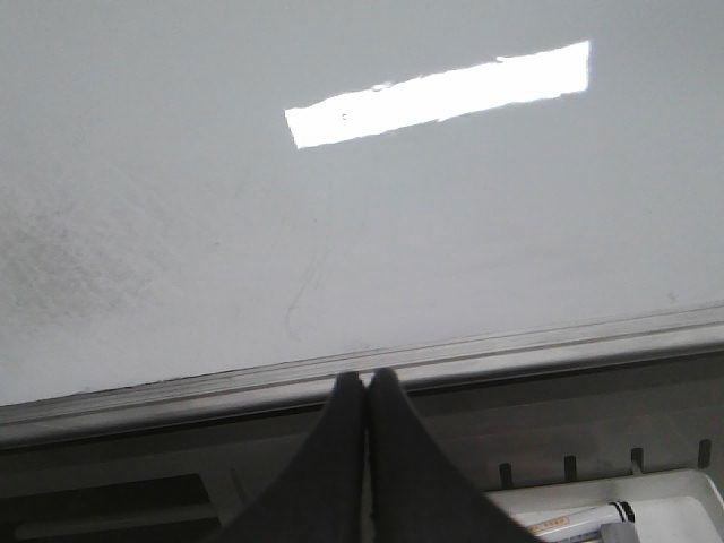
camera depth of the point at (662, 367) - 11 inches
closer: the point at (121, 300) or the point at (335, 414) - the point at (335, 414)
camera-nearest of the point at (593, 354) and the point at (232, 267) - the point at (593, 354)
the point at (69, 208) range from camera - 13 inches
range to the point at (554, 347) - 10 inches
